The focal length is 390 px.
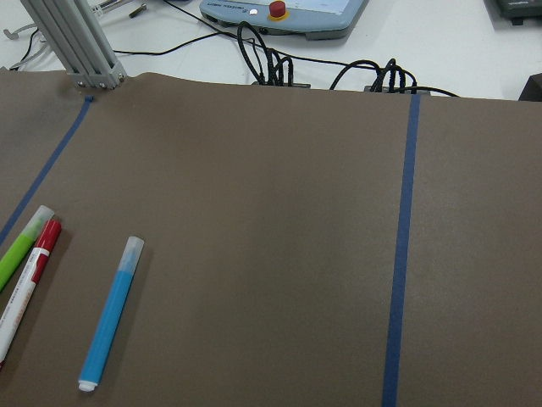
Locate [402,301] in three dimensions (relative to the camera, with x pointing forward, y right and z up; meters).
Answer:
(0.319, 0.107, -0.081)

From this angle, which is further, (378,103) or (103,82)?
(103,82)

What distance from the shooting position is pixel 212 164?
16.84 inches

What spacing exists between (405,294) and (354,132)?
18.5 centimetres

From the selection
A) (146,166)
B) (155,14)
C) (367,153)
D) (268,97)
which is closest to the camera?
(367,153)

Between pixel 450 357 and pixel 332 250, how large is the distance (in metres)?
0.123

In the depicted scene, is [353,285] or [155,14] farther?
[155,14]

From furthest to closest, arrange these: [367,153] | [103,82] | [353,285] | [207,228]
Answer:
[103,82] → [367,153] → [207,228] → [353,285]

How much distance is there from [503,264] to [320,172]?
0.597 ft

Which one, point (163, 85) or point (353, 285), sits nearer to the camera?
point (353, 285)

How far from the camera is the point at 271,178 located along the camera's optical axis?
406 mm

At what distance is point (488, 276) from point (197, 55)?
0.600m

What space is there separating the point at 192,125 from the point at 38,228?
198 millimetres

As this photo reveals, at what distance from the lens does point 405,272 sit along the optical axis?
332 millimetres

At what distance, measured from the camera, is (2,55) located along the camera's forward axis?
2.629 feet

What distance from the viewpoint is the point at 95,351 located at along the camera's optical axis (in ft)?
1.048

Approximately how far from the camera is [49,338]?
0.341 metres

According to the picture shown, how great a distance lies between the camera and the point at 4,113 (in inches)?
20.66

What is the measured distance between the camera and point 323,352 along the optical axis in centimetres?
30.6

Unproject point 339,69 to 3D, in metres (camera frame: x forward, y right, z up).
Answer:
(0.642, 0.112, 0.219)

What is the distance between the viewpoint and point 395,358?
297mm

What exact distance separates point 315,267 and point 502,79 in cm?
45.9

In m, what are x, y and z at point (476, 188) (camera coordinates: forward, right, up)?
(0.368, 0.193, 0.013)
